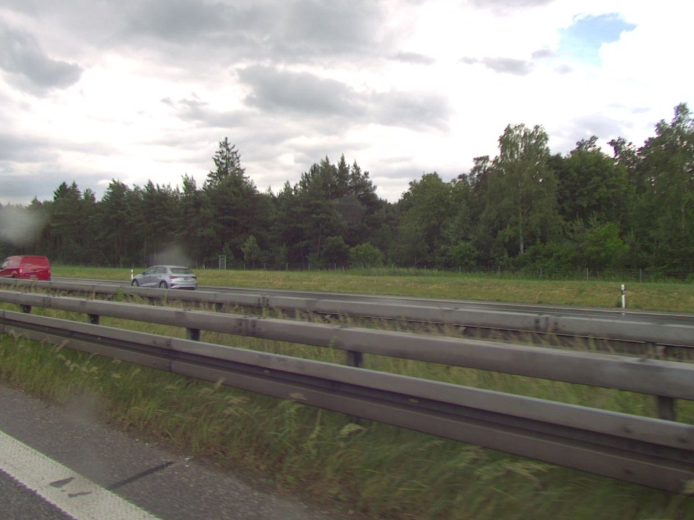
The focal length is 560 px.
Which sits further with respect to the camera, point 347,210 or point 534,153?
point 347,210

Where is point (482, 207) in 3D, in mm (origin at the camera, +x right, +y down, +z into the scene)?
(15220, -5813, 63820)

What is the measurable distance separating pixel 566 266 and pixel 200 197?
50.8 metres

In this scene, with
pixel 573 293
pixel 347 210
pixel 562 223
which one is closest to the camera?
pixel 573 293

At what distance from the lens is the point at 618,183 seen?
189 feet

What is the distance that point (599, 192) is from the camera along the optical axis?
56132 millimetres

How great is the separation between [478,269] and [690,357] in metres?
49.7

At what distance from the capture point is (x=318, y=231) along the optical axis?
6349 centimetres

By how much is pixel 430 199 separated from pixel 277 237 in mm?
20141

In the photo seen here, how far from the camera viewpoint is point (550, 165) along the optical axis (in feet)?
191

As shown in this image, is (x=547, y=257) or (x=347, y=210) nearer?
(x=547, y=257)

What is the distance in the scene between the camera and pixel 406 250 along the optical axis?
199ft

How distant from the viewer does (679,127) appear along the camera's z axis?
44.2 meters

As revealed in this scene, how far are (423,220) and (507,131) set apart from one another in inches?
694

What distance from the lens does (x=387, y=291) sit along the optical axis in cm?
4194

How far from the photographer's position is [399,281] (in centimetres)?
4305

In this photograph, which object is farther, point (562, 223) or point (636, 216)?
point (636, 216)

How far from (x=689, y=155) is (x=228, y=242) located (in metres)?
55.4

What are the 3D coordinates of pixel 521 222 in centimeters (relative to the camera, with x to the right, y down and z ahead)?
(1555, -330, 5078)

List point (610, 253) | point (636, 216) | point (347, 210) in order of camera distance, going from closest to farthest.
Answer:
point (610, 253)
point (636, 216)
point (347, 210)

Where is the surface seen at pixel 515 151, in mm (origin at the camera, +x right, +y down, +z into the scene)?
(15386, -9751, 52081)

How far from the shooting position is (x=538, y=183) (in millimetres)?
52889

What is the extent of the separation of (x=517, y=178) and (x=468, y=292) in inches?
685
